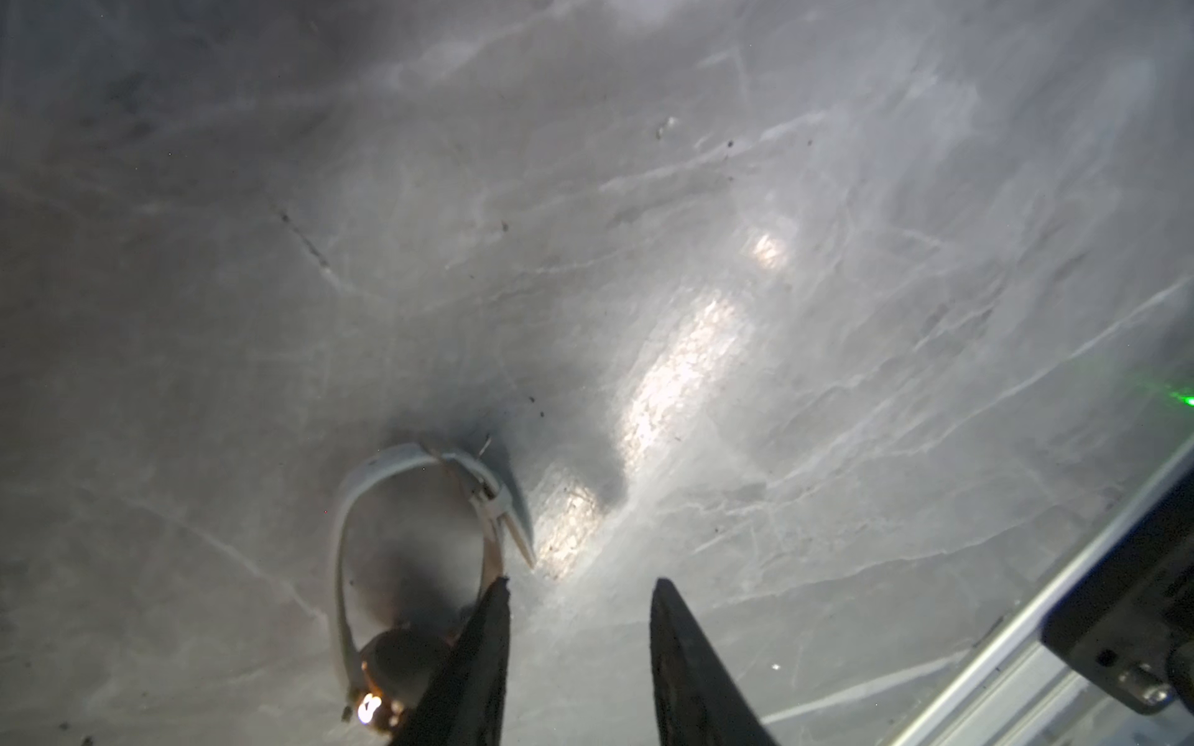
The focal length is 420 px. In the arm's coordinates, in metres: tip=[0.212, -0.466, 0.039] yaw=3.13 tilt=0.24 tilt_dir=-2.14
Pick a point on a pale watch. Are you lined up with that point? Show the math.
Pale watch: at (382, 461)
Going straight down, the gripper lands at: (575, 540)
Gap right in the picture ≈ -0.046 m
Gap up in the picture ≈ 0.026 m
Picture right, in the arm's axes = (cos(yaw), sin(yaw)) = (cos(3.13), sin(3.13)) = (-1.000, 0.012)
Picture up, in the arm's axes = (-sin(yaw), cos(yaw)) = (-0.012, -1.000)
Move = gap right * picture right + gap up * picture up = -0.046 * (-1.000, 0.012) + 0.026 * (-0.012, -1.000) = (0.046, -0.027) m
Target = tip + move = (0.212, -0.466) + (0.046, -0.027) = (0.258, -0.493) m
Length of the move = sqrt(0.046^2 + (-0.027)^2) = 0.053 m
Lined up (within 0.02 m)? 0.053 >= 0.02, so no
